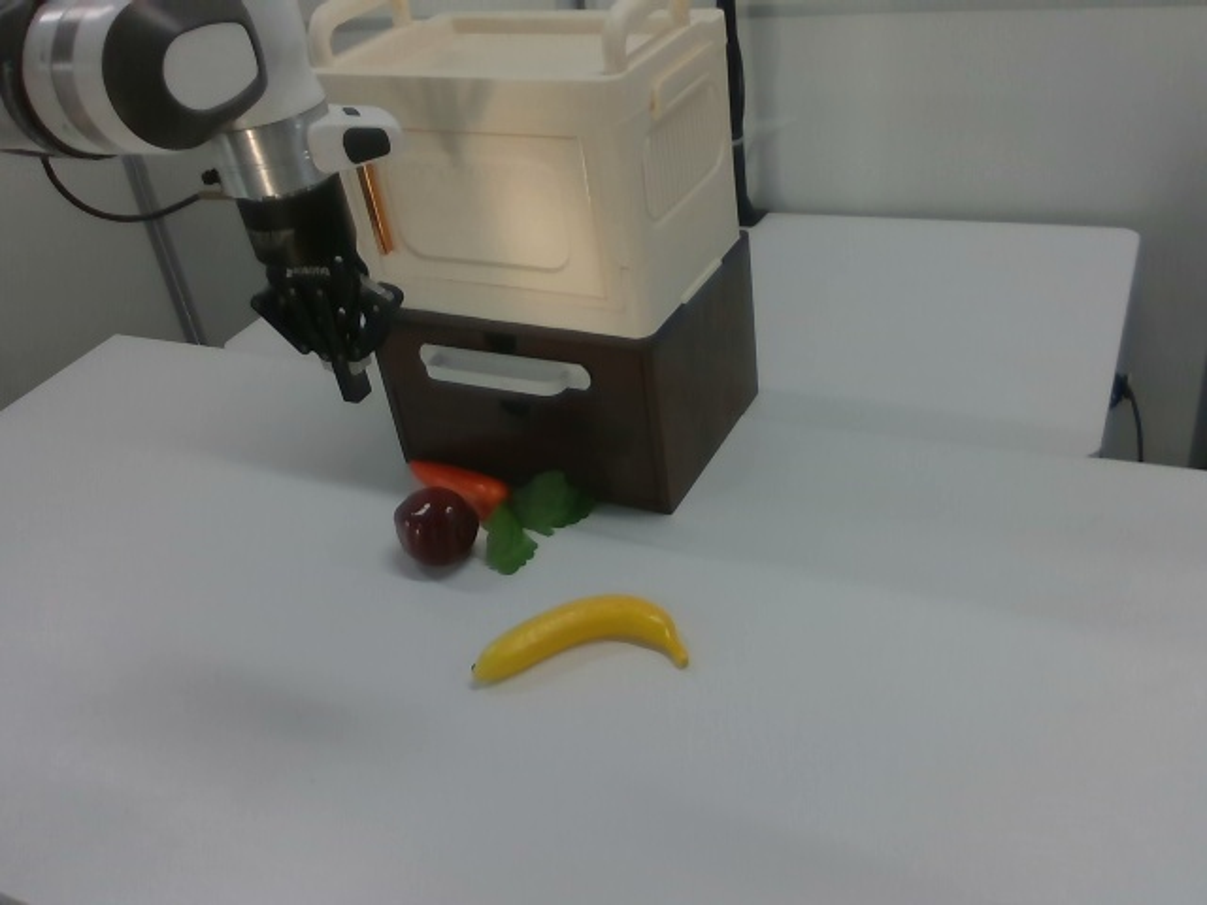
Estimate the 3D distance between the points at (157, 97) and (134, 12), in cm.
4.8
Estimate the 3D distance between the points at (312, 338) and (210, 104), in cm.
22.8
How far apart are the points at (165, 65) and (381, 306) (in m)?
0.230
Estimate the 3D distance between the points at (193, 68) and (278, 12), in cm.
9.2
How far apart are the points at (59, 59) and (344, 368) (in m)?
0.299
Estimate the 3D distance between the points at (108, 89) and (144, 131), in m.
0.030
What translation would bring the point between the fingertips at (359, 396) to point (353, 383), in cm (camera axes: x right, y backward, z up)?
-0.1, 1.8, 0.9
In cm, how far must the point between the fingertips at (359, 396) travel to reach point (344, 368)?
3.4
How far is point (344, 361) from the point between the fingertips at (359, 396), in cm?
4.3
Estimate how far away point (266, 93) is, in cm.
75.1
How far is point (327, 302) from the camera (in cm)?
84.5
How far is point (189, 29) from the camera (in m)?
0.670
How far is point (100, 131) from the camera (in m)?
0.685
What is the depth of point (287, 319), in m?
0.888
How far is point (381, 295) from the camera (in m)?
0.841
